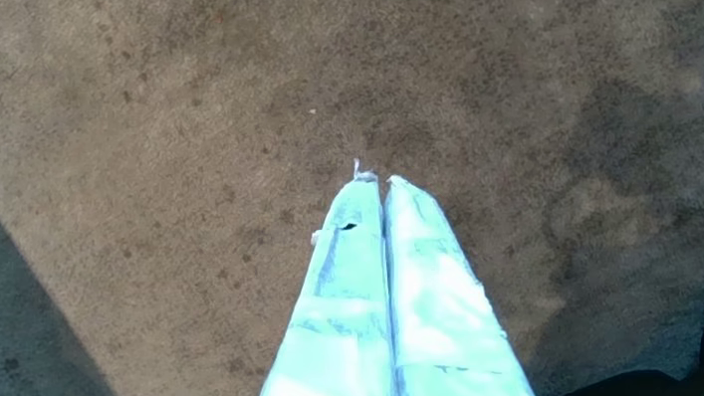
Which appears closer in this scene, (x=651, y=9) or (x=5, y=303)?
(x=651, y=9)

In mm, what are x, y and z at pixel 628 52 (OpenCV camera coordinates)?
(207, -109, 500)

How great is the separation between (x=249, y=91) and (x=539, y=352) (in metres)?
0.33

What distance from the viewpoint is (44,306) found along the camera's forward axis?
543 mm

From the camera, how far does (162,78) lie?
1.636 feet

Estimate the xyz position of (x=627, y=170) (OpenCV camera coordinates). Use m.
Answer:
(0.217, -0.021, 0.521)

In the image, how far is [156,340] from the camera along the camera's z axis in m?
0.55

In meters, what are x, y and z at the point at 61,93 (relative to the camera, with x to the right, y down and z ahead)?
(-0.229, -0.082, 0.500)

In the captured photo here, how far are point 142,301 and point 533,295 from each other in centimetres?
33.1

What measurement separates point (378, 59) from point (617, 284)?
271 millimetres

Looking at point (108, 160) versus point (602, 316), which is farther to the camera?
point (602, 316)

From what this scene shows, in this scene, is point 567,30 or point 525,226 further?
point 525,226

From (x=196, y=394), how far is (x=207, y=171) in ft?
0.67

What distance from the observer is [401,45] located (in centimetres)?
49.6

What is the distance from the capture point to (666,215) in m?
0.53

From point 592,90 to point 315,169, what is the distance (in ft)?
0.73

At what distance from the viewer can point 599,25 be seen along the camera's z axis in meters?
0.49

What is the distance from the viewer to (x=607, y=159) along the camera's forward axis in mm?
519

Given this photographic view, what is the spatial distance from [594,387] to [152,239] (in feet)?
1.27

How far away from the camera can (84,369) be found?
55.8cm

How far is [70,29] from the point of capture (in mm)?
489
